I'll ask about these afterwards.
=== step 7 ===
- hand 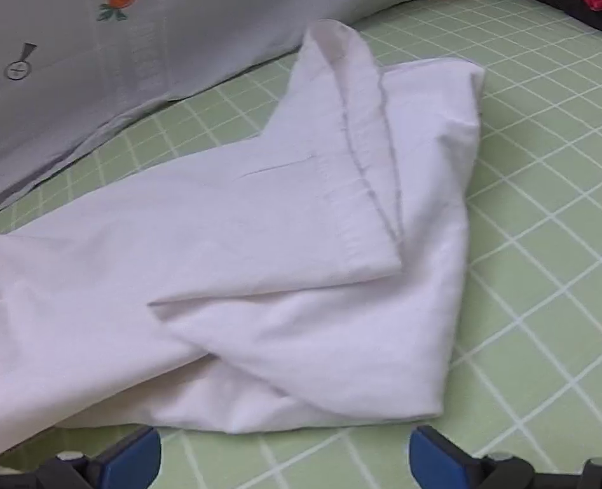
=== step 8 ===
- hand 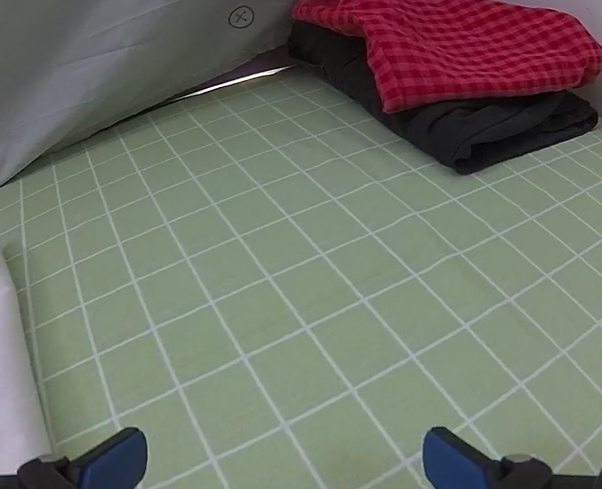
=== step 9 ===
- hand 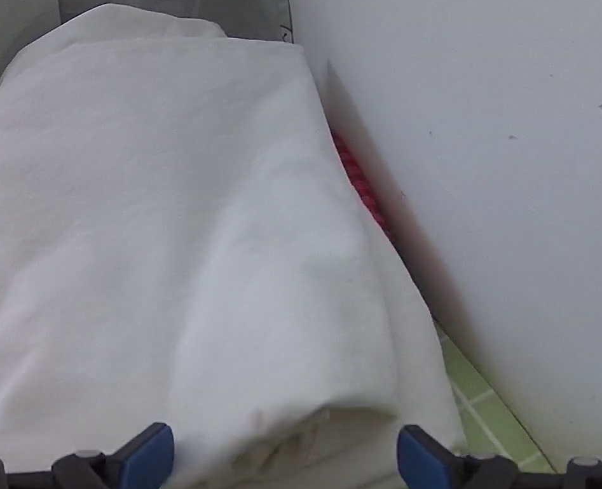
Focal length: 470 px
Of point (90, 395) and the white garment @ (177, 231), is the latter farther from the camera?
Yep

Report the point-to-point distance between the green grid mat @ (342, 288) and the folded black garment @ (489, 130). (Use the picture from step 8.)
7.6 in

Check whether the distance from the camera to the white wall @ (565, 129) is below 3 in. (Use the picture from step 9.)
Nope

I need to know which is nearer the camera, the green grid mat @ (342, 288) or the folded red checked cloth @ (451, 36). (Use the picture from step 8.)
The green grid mat

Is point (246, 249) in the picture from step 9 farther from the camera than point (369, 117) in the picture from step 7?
Nope

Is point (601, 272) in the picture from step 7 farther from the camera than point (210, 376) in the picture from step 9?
Yep

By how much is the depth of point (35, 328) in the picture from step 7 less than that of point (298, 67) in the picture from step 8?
11.5 in

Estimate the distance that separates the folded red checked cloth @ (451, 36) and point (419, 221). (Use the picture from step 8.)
9.0 in

